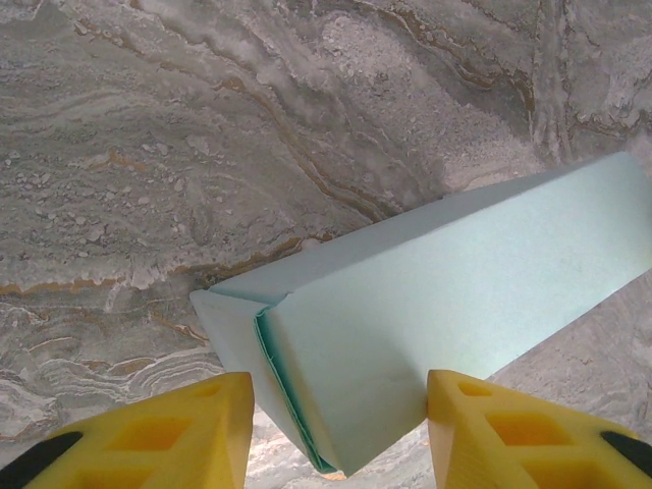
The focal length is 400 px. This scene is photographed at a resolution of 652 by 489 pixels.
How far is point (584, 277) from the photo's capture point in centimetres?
12.0

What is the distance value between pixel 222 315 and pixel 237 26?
143 mm

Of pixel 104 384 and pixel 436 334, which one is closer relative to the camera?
pixel 436 334

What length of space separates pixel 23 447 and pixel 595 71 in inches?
16.86

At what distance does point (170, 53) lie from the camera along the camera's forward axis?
0.175 meters

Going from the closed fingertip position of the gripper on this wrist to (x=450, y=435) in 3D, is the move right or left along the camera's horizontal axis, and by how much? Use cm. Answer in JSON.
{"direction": "right", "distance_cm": 2.1}

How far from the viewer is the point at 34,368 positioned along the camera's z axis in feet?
0.488

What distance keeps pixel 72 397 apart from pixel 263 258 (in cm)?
9.4

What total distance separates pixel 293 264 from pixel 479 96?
190 mm

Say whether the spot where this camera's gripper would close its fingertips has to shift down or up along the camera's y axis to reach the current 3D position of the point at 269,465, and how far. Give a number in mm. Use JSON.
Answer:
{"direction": "down", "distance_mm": 69}

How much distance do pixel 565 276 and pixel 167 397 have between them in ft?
0.363

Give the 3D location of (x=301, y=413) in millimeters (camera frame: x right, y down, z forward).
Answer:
(-7, 39, 92)

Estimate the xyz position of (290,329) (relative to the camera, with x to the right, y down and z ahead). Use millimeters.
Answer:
(-8, 18, 85)

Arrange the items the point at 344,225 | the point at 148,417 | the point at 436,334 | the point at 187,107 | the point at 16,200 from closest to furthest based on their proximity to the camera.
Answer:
the point at 148,417 → the point at 436,334 → the point at 16,200 → the point at 187,107 → the point at 344,225

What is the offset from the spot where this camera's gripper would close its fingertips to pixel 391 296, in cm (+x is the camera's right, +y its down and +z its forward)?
(1.3, -2.3, 0.2)

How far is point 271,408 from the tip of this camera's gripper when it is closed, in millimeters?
32

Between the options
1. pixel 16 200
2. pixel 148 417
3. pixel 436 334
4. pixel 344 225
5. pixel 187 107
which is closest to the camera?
pixel 148 417

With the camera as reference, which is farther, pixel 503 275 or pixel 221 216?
pixel 221 216

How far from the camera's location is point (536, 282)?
11.2 cm

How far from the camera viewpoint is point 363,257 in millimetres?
98

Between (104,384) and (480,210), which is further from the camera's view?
(104,384)

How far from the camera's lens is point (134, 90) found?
0.551 feet

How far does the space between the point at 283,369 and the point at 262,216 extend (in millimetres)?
112

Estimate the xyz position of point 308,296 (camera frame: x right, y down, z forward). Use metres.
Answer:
(-0.005, 0.011, 0.088)

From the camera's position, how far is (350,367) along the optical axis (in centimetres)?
8.7

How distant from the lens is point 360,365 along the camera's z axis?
8.8cm

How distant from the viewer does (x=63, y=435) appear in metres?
0.064
